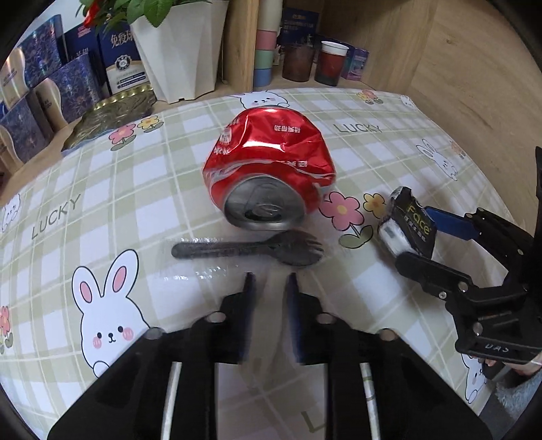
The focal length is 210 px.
Measured from the camera, the spot at [298, 335] is 7 cm away.
Looking through the camera, the spot at [177, 339] is about 7 cm away.
The camera is separated from the spot at [389, 286] by 14 cm.
From the viewpoint of this photo, the spot at [199, 293] is 12 cm away.
The depth of the spot at [262, 373] is 10 cm.
Between the spot at [129, 226] and the spot at [377, 343], the greater distance from the camera belongs to the spot at [129, 226].
In the real scene, the spot at [262, 373] and the spot at [199, 293] are separated by 6 cm, point to point.
